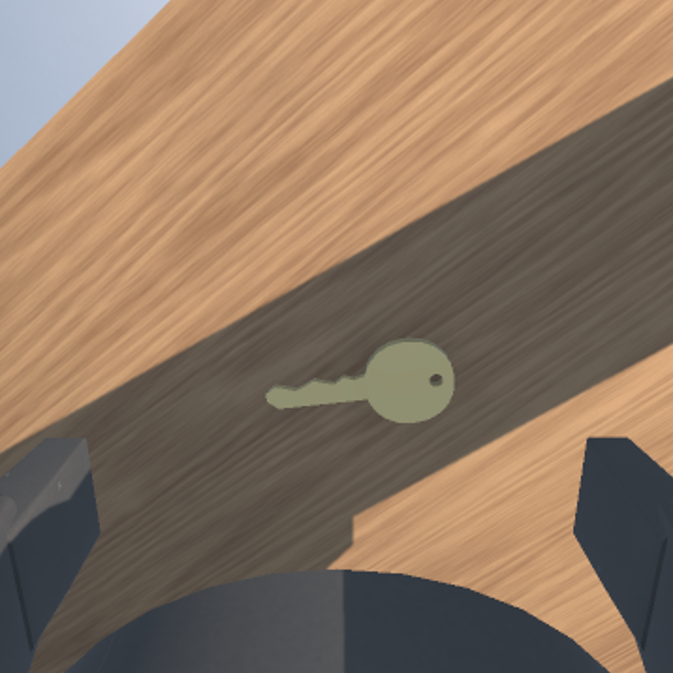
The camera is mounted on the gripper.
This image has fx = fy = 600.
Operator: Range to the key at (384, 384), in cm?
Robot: 17.8 centimeters
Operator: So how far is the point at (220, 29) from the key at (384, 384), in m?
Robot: 0.105 meters
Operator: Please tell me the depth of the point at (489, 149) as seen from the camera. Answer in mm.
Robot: 156 millimeters
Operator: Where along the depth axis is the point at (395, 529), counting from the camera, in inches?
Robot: 7.9 inches
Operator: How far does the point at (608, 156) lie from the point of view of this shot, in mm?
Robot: 156 millimeters
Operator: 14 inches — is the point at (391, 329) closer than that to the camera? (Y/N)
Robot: Y
